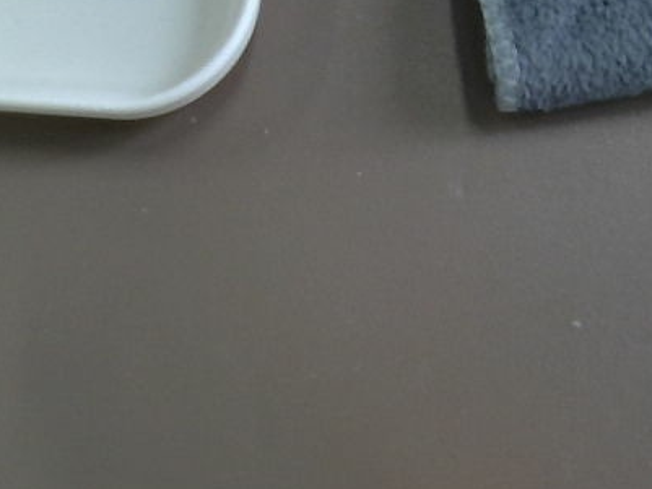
<question>Find the distance between the spot at pixel (113, 77) and the camera.
A) 2.2 inches
B) 5.3 inches
C) 3.4 inches
D) 8.2 inches</question>
<answer>D</answer>
<question>Find the distance between the spot at pixel (259, 234) and the camera.
A) 33.1 inches
B) 16.0 inches
C) 7.8 inches</question>
<answer>C</answer>
<question>Find the distance between the spot at pixel (316, 437) and the camera.
A) 7.3 inches
B) 35.2 inches
C) 16.1 inches
D) 3.3 inches</question>
<answer>A</answer>
<question>Find the distance between the spot at pixel (59, 421) and the camera.
A) 16.1 inches
B) 7.7 inches
C) 3.7 inches
D) 1.8 inches</question>
<answer>B</answer>
<question>Find the distance between the spot at pixel (147, 5) and the camera.
A) 8.3 inches
B) 15.6 inches</question>
<answer>A</answer>
<question>Find the distance between the spot at pixel (65, 212) and the camera.
A) 28.4 inches
B) 4.3 inches
C) 8.1 inches
D) 15.2 inches</question>
<answer>C</answer>
